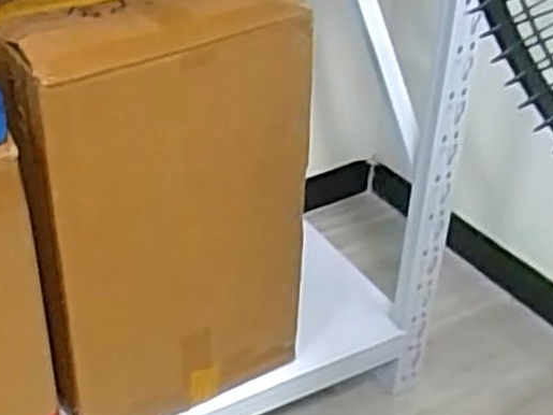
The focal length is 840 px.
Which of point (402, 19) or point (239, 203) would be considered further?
point (402, 19)

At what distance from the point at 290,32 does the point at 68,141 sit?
0.25m

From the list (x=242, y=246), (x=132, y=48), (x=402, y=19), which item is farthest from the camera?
(x=402, y=19)

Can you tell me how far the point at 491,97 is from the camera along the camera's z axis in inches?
53.23

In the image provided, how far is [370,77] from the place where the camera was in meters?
1.56

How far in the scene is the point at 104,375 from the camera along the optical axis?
987mm

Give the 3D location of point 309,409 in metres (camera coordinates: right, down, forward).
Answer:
(0.045, 0.300, 1.304)

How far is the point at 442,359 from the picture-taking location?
55.95 inches

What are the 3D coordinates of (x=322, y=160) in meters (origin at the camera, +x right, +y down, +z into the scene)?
(0.085, -0.092, 1.667)

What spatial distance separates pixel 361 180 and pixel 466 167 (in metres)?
0.29

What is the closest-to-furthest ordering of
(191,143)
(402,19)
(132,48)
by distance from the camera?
(132,48) → (191,143) → (402,19)

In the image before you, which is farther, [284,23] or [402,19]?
[402,19]

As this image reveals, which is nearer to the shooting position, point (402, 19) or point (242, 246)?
point (242, 246)

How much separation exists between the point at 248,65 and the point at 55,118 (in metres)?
0.21

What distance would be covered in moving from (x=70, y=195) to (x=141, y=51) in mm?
163

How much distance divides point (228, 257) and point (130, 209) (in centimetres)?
14.7

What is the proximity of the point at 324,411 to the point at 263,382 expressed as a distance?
0.544ft

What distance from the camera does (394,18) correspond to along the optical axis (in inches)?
53.79

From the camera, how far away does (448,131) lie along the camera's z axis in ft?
3.51

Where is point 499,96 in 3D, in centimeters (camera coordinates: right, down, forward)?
(33.4, -17.2, 134.9)

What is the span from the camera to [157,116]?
83.4 centimetres

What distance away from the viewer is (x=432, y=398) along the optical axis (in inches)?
53.04

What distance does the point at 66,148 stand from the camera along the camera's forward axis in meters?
0.80
